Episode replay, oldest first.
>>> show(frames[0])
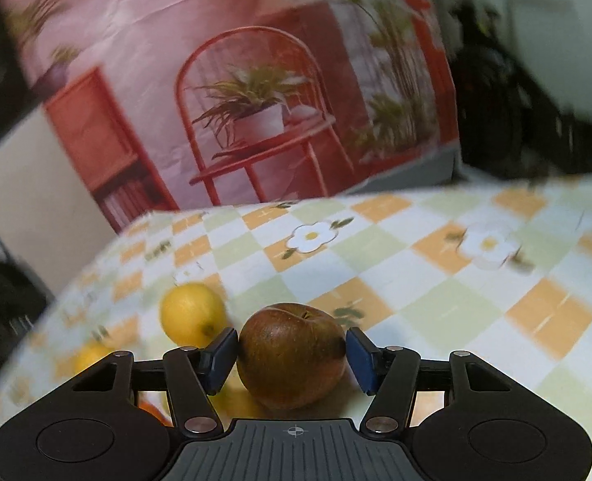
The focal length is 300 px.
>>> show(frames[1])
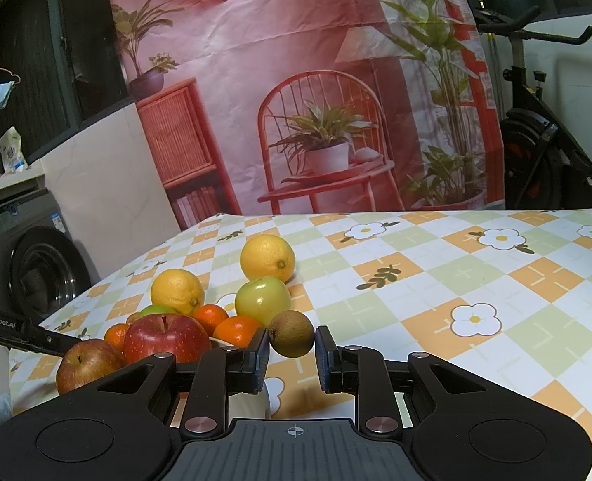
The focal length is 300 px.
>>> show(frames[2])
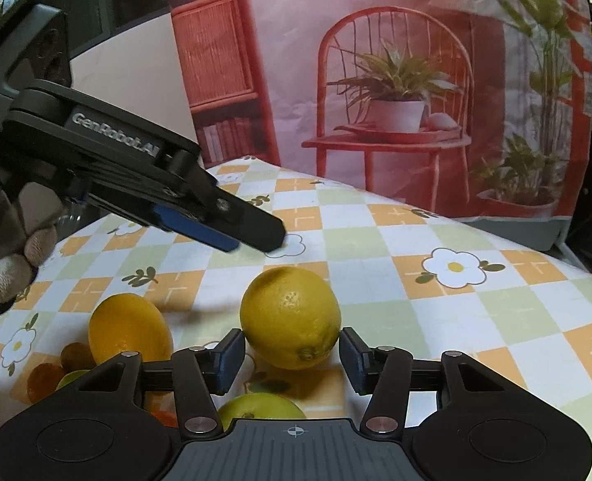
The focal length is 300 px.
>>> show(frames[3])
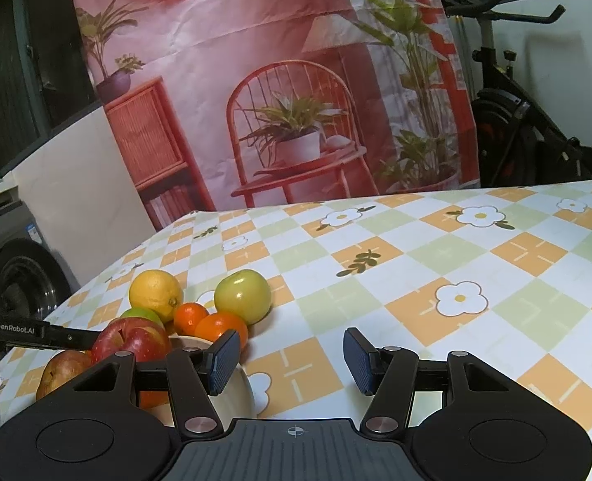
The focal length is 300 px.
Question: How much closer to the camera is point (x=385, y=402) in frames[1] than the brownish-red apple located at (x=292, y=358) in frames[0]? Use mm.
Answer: 61

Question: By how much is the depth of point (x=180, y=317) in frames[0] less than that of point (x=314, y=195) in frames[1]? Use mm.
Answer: 781

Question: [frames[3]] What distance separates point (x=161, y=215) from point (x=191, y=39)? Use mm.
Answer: 570

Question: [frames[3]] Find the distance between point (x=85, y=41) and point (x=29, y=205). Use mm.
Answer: 827

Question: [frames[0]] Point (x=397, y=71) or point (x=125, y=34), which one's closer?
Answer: point (x=125, y=34)

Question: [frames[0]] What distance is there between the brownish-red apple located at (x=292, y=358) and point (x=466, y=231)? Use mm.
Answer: 210

